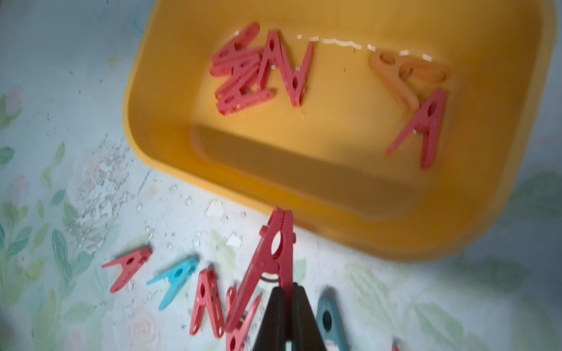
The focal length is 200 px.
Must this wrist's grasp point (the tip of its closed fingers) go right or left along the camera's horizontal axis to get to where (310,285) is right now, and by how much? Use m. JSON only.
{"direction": "right", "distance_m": 0.023}

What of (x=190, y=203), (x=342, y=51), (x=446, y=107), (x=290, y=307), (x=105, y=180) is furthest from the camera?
(x=105, y=180)

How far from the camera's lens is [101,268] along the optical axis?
228mm

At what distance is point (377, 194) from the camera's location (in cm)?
16.4

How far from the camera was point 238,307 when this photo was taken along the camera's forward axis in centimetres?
9.3

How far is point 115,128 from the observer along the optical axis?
244mm

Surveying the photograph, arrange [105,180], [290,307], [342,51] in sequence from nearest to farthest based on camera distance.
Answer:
[290,307]
[342,51]
[105,180]

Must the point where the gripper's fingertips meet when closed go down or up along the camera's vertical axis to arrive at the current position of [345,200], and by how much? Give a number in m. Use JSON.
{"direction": "up", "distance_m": 0.035}

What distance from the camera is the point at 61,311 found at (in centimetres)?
23.6

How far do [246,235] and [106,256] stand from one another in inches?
6.97

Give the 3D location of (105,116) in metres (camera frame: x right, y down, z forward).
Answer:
(-0.225, -0.077, 0.251)

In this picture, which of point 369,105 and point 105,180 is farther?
point 105,180

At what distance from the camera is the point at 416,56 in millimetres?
163

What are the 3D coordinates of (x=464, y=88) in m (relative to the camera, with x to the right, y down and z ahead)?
(0.138, -0.066, 0.150)

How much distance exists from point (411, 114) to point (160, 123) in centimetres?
21.3

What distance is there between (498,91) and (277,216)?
14.7 cm

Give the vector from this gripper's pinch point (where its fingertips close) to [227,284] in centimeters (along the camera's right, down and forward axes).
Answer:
(-5.4, 4.2, 9.5)

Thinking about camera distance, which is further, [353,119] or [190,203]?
[190,203]

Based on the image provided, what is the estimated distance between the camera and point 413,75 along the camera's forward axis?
16.5 cm

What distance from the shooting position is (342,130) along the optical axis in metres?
0.176

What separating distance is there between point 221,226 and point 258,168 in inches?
2.61

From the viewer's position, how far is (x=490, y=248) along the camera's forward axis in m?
0.145

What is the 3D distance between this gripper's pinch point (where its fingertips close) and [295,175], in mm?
104

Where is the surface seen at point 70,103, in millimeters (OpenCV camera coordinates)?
(-289, -99, 268)

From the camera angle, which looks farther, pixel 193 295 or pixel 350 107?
pixel 193 295

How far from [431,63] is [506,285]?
16.4cm

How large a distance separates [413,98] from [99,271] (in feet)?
1.179
